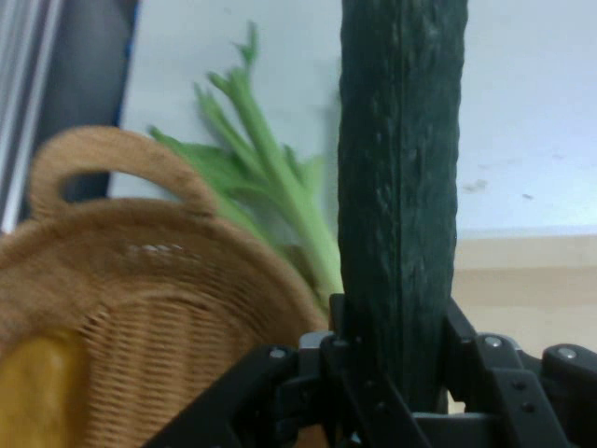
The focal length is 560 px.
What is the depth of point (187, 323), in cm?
37.2
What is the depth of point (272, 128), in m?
0.414
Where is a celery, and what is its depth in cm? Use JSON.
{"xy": [271, 177], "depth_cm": 38.6}
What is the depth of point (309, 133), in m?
0.407
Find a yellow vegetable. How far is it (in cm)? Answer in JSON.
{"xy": [33, 391], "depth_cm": 32.1}
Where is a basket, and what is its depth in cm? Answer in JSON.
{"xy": [159, 307], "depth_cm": 37.8}
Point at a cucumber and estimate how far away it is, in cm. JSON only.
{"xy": [401, 188], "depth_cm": 13.8}
